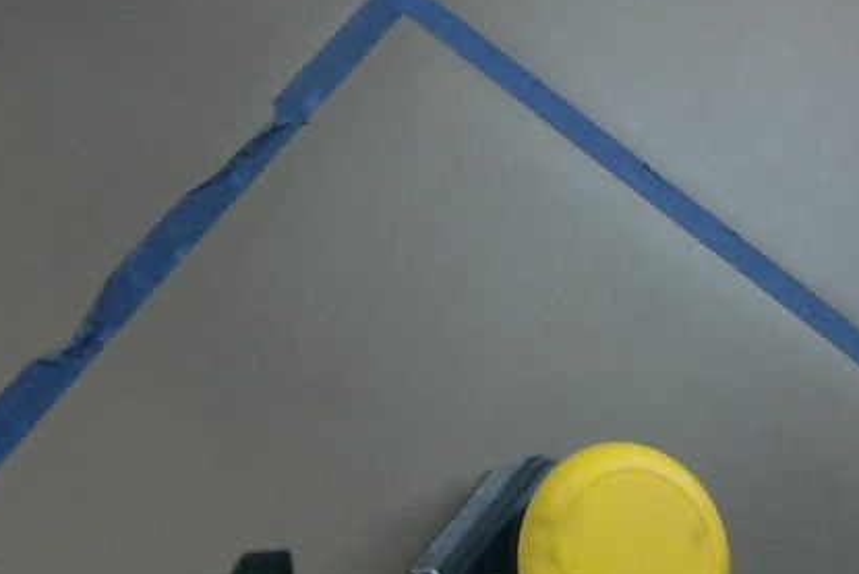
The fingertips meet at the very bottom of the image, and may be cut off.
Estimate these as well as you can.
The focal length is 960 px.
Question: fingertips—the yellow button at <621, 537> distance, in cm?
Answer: 0.9

